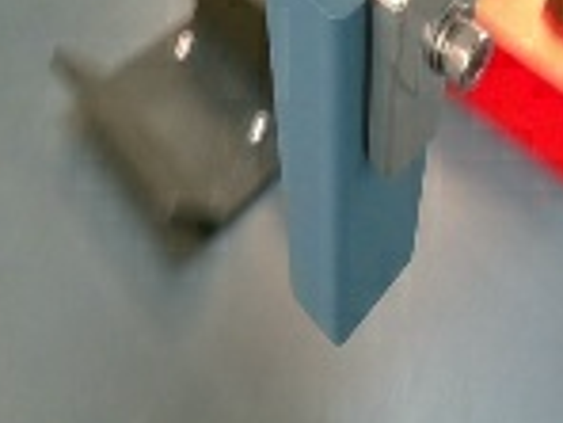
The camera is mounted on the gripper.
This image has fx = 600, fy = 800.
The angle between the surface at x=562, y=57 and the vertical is 89°.
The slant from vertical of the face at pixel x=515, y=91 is 1°.
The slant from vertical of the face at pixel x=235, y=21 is 2°.
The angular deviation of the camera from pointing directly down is 38°.
